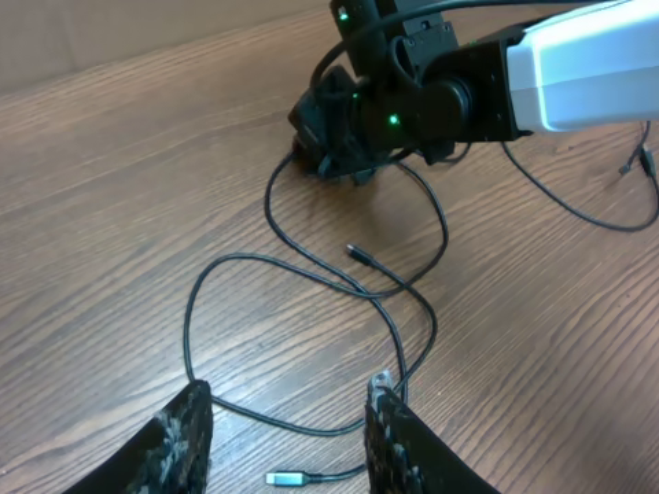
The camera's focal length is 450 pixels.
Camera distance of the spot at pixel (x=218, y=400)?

14.0 in

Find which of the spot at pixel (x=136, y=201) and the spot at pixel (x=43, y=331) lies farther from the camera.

The spot at pixel (x=136, y=201)

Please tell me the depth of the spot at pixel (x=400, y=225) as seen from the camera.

19.3 in

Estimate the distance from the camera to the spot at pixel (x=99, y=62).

20.3 in

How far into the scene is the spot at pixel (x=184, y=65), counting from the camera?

21.6 in

